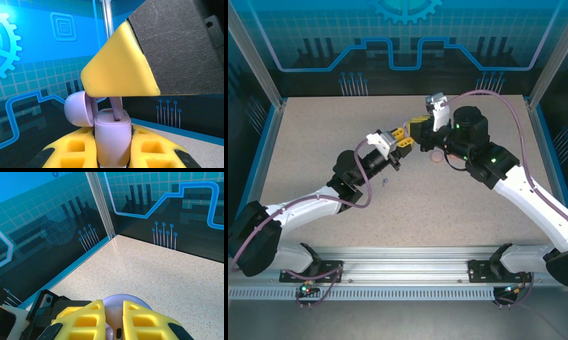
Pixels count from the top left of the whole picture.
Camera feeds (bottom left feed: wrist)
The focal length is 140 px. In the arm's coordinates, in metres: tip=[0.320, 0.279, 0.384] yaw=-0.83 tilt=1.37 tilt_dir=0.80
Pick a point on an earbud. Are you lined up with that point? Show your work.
Earbud: at (114, 319)
Where the gripper would land if lowered vertically: (114, 308)
Offset right in the image ≈ 0.000 m
Offset up in the image ≈ -0.008 m
Image right, in the arm's axes = (cos(yaw), sin(yaw)) = (cos(-0.83), sin(-0.83)) = (0.675, -0.738)
Image up, in the arm's axes = (-sin(yaw), cos(yaw)) = (0.738, 0.675)
Move = offset right · image right + offset up · image up = 0.000 · (0.675, -0.738) + (-0.008) · (0.738, 0.675) = (-0.006, -0.005) m
Target = tip + move = (0.320, 0.279) + (-0.006, -0.005) = (0.314, 0.274) m
Distance to move = √((-0.006)² + (-0.005)²) = 0.008 m
Lined up (within 0.02 m)? 0.008 < 0.02, so yes
